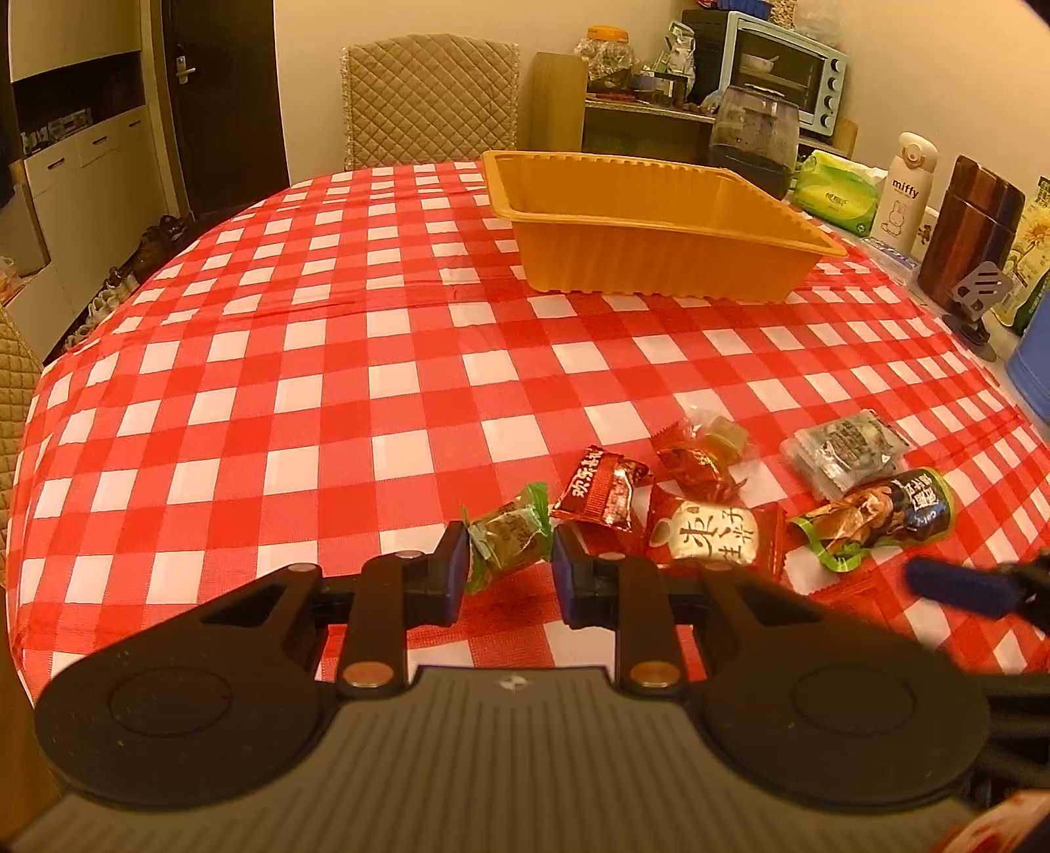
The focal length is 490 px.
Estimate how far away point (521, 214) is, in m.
0.28
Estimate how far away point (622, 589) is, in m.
0.09
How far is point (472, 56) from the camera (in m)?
0.94
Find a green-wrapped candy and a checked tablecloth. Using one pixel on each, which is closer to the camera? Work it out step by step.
Green-wrapped candy: at (509, 542), depth ≈ 15.0 cm
Checked tablecloth: at (296, 368), depth ≈ 27.0 cm
Compare the depths: 15.0 < 27.0
Closer: green-wrapped candy
